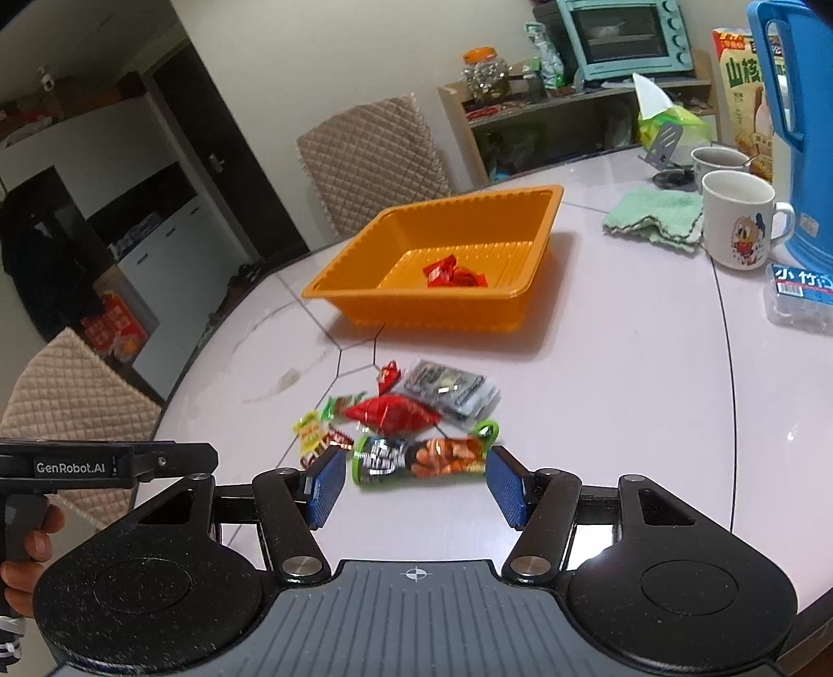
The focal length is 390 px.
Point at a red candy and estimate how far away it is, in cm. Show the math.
Position in the image: (391, 414)
Edges: (384, 434), (401, 396)
Apparent size = √((401 − 384)² + (434 − 396)²) = 42 px
Actual size ≈ 3.3 cm
Distance = focal length × actual size ÷ apparent size = 390 × 3.3 ÷ 42 = 30.6 cm
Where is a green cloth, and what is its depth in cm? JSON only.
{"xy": [666, 217], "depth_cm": 35.7}
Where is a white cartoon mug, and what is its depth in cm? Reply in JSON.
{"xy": [724, 215], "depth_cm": 26.5}
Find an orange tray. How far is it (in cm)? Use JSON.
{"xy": [495, 234], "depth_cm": 48.2}
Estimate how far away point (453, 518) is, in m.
0.259
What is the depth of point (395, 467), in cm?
28.3
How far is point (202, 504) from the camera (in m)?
0.071
